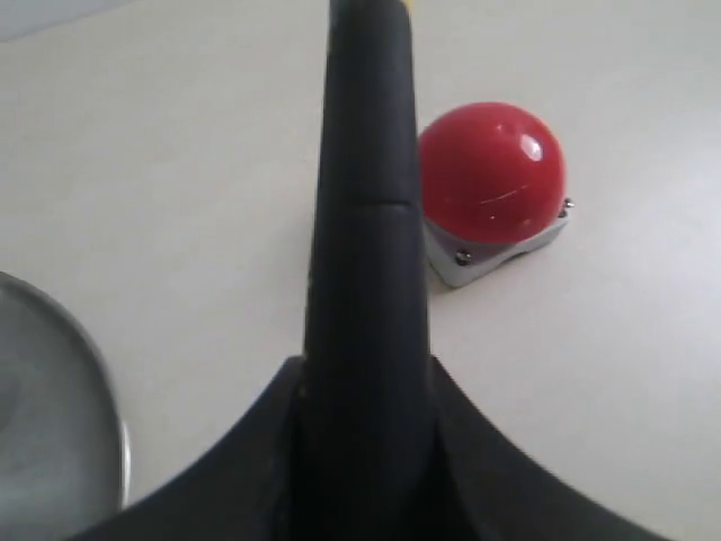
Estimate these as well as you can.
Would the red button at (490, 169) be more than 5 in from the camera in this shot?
yes
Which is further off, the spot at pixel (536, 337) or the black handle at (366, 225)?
the spot at pixel (536, 337)
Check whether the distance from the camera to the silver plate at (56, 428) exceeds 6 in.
yes
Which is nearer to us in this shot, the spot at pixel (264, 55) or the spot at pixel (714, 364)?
the spot at pixel (714, 364)
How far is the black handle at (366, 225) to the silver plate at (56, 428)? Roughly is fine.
roughly 10 in
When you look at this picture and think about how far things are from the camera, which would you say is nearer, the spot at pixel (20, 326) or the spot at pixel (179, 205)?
the spot at pixel (20, 326)
